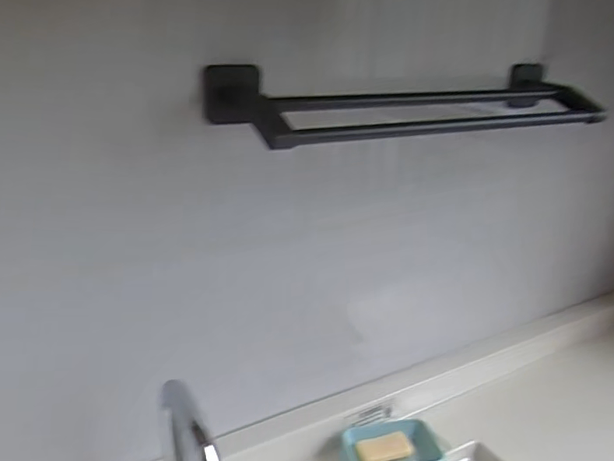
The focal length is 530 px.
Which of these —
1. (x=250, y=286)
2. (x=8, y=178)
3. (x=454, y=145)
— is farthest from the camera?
(x=454, y=145)

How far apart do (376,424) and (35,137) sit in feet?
1.942

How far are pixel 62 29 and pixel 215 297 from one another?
43.5 cm

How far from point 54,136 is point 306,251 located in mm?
452

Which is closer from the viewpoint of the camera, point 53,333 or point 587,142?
point 53,333

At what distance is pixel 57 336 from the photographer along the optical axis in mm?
676

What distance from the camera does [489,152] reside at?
1095 millimetres

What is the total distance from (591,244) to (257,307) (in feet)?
2.101

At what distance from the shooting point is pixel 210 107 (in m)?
0.535

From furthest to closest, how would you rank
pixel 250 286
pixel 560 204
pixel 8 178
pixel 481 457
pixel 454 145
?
pixel 454 145
pixel 560 204
pixel 250 286
pixel 481 457
pixel 8 178

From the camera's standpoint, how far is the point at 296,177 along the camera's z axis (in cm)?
89.5

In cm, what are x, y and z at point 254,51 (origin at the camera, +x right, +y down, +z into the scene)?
(-7.6, -25.9, 76.6)

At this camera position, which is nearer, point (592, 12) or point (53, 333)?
point (53, 333)

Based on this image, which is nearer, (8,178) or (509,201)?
(8,178)

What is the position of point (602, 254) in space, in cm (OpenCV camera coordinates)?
(54.1, 4.3, 98.1)

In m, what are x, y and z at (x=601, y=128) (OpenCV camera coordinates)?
(0.542, -0.187, 0.987)

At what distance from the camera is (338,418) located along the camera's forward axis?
75.8 cm

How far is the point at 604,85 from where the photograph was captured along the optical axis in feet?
3.183

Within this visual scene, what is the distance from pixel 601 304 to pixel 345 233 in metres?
0.498

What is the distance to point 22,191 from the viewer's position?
24.92 inches

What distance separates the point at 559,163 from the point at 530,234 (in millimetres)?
149

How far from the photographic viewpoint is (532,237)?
105.1cm

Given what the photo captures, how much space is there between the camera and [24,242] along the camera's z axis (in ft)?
2.109
